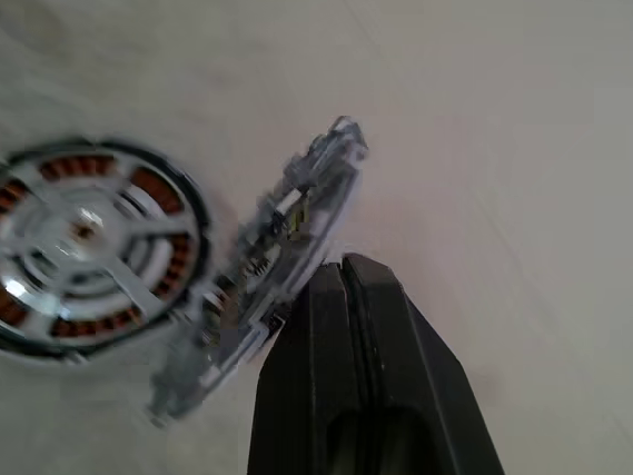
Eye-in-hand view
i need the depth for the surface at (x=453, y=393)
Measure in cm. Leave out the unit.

6.2

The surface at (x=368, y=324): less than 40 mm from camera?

Nope

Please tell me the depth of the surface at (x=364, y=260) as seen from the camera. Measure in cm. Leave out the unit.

8.8

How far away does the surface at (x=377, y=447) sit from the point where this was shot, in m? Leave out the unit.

0.061

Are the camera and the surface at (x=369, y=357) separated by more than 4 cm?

Yep

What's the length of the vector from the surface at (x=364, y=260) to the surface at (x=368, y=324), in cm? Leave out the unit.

2.2

